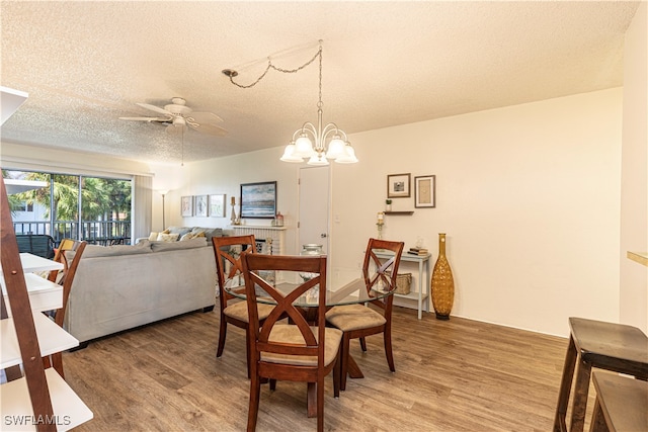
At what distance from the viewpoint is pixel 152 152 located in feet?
19.4

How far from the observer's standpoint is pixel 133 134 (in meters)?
4.57

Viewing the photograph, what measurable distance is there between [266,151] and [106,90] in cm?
285

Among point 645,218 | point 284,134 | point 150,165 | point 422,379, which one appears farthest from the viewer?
point 150,165

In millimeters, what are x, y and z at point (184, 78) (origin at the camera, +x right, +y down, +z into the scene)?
(-1247, -1233, 2658)

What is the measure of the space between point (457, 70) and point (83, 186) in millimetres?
7488

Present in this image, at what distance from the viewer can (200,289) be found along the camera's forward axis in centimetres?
356

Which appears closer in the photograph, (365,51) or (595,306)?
(365,51)

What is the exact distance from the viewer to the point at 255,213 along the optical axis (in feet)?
19.1

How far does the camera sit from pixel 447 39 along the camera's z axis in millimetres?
2041

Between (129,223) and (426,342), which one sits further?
(129,223)

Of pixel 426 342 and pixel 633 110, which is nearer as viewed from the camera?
pixel 633 110

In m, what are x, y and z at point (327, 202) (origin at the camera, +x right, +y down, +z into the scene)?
(0.06, -0.21, 4.68)

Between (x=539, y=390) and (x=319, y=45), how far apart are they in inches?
113

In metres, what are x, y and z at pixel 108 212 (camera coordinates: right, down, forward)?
(-5.02, -0.07, 6.92)

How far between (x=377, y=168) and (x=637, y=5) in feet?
9.10

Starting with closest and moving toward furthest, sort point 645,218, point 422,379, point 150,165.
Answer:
1. point 645,218
2. point 422,379
3. point 150,165

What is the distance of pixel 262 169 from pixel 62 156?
3915 millimetres

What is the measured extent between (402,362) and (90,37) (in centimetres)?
335

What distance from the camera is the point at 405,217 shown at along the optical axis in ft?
13.0

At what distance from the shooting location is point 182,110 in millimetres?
3041

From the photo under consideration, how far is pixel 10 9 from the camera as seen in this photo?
1.77 meters

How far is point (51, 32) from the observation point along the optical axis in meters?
2.01
